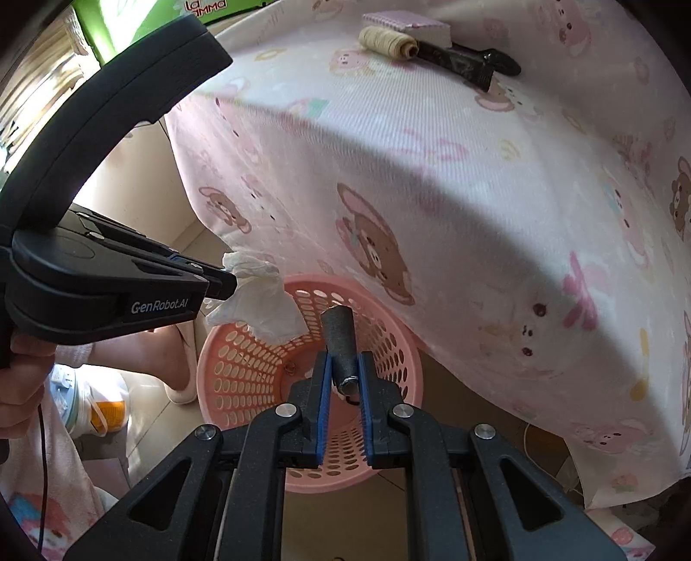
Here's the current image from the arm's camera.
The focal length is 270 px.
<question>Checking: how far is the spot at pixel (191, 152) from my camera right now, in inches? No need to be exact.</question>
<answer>Approx. 9 inches.</answer>
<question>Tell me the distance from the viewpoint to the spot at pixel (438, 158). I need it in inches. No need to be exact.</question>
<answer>Approx. 3 inches.</answer>
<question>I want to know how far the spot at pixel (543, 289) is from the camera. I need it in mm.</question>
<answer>Approx. 74 millimeters.</answer>
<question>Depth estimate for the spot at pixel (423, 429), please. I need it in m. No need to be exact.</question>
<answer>Approx. 0.07 meters.</answer>
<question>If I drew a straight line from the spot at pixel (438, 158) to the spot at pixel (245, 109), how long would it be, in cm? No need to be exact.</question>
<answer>Approx. 11 centimeters.</answer>
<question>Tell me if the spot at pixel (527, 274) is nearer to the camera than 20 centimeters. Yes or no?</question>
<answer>Yes.</answer>
